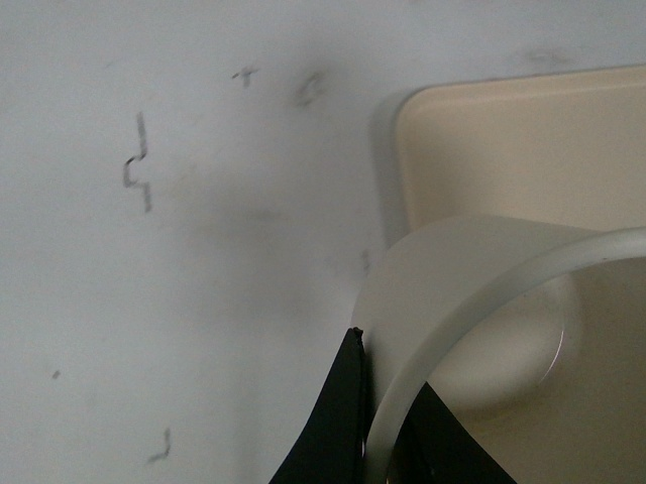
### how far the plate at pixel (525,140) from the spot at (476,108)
39 mm

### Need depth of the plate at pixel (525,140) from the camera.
267 mm

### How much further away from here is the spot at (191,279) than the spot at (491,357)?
93 mm

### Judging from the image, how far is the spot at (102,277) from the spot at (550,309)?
241 mm

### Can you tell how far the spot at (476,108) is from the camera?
273 mm

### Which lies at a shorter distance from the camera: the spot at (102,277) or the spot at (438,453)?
the spot at (438,453)

